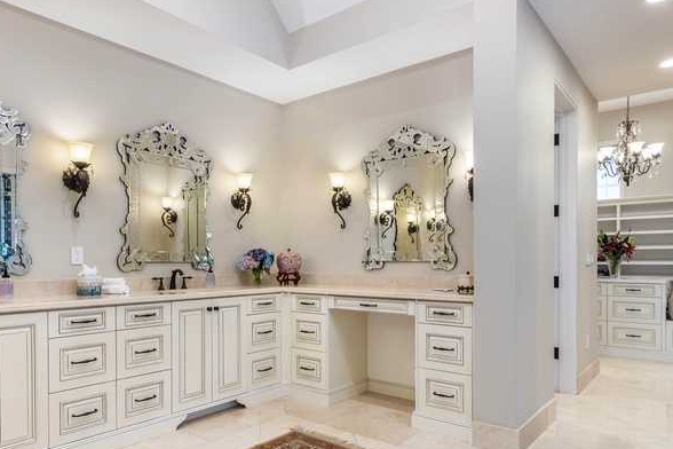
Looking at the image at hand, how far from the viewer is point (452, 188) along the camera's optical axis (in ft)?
13.3

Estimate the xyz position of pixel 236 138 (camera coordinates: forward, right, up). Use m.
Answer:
(4.67, -0.90, 0.76)

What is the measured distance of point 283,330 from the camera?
164 inches

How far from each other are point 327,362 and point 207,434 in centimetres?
105

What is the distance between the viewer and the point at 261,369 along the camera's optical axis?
3972mm

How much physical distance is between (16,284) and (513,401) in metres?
3.07

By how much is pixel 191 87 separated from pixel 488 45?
2361 mm

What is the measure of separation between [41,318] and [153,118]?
186 cm

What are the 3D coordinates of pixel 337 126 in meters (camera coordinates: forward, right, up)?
(4.75, 0.00, 0.87)

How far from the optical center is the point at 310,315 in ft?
13.2

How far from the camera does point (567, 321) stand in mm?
4208

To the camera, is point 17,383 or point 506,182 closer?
point 17,383

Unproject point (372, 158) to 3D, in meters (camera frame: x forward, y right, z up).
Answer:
(4.48, 0.30, 0.55)

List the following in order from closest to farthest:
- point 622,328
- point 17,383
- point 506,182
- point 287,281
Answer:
1. point 17,383
2. point 506,182
3. point 287,281
4. point 622,328

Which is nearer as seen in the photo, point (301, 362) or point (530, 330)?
point (530, 330)

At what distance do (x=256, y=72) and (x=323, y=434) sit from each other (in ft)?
9.40

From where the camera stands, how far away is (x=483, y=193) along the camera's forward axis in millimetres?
3165

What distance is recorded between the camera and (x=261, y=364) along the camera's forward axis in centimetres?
397

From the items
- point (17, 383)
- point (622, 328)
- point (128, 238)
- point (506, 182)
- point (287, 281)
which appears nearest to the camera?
point (17, 383)

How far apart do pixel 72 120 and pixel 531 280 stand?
3164 mm

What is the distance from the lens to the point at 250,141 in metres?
4.80

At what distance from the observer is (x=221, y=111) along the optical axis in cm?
455

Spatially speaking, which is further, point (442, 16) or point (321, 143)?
point (321, 143)
